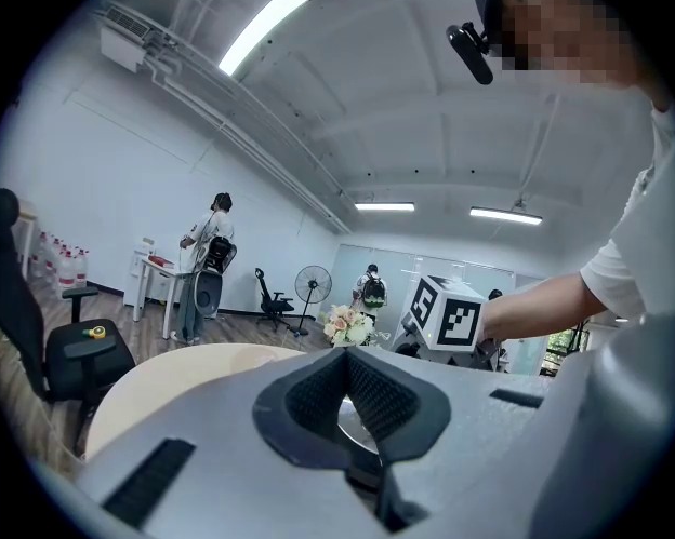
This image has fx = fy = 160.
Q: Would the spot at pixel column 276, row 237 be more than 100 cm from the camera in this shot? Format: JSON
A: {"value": true}
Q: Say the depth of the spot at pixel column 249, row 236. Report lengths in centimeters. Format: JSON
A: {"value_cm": 289.6}
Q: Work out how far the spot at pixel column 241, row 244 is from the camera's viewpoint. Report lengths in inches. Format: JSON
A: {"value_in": 110.3}
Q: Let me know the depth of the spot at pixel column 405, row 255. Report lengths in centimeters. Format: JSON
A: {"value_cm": 375.5}
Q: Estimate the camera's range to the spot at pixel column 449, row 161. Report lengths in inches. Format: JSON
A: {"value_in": 89.4}
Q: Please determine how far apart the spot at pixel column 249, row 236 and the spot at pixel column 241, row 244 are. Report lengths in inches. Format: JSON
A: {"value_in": 8.9}
